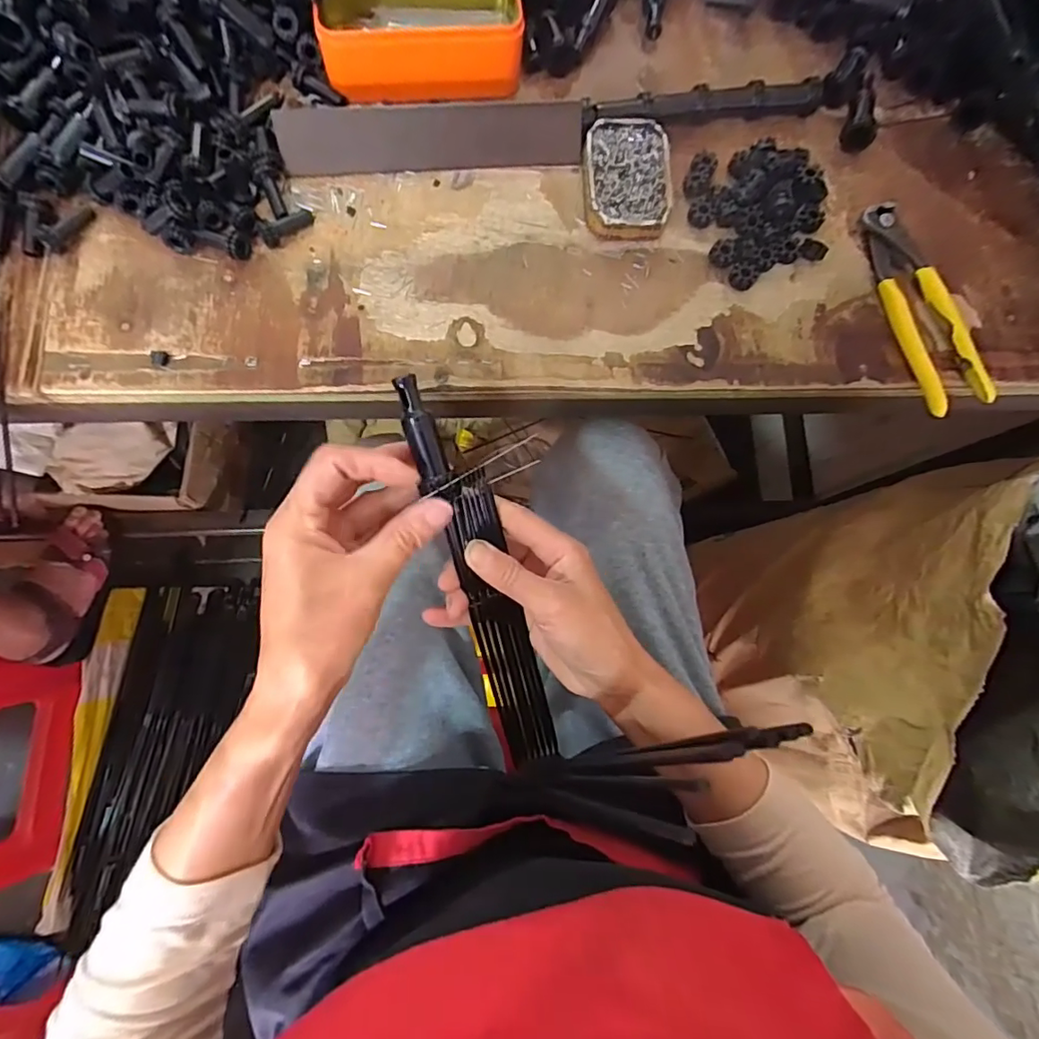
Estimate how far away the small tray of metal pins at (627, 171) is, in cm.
40.2
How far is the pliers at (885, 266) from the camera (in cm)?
40.0
